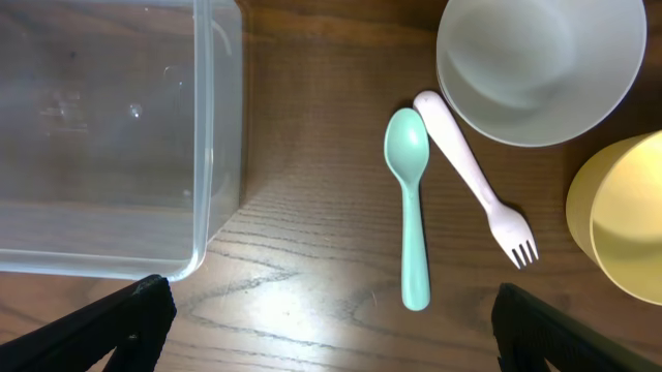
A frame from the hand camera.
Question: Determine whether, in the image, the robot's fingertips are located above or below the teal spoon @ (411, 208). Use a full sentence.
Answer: In the image, the robot's fingertips are below the teal spoon @ (411, 208).

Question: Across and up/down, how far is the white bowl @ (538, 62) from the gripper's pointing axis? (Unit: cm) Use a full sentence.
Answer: In the end effector's frame, pointing the fingers straight at the white bowl @ (538, 62) calls for a shift of 15.1 centimetres to the right and 5.2 centimetres up.

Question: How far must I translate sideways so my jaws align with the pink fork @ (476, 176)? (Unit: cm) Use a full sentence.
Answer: The off-center distance of the pink fork @ (476, 176) from the gripper centerline is 11.2 centimetres to the right.

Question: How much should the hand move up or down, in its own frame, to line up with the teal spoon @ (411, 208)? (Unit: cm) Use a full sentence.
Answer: The up/down move of the end effector in its own frame that lines it up with the teal spoon @ (411, 208) is 5.4 centimetres down.

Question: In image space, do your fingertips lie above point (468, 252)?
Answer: No.

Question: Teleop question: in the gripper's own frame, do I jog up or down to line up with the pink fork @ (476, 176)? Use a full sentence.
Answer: For pointing at the pink fork @ (476, 176), the required vertical shift in gripper coordinates is down.

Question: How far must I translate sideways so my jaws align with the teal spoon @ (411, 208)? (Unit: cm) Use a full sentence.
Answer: The off-center distance of the teal spoon @ (411, 208) from the gripper centerline is 6.4 centimetres to the right.

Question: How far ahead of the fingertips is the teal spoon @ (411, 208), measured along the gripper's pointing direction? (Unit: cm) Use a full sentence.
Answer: Measured along the approach axis, the fingertips are short of the teal spoon @ (411, 208) by 16.0 centimetres.

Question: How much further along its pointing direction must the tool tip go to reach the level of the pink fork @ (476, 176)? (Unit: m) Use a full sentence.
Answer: Measured along the approach axis, the fingertips are short of the pink fork @ (476, 176) by 0.164 metres.

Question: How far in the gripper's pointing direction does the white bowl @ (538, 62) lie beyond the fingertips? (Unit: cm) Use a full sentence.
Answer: To be level with the white bowl @ (538, 62), the gripper must still advance 18.6 centimetres.

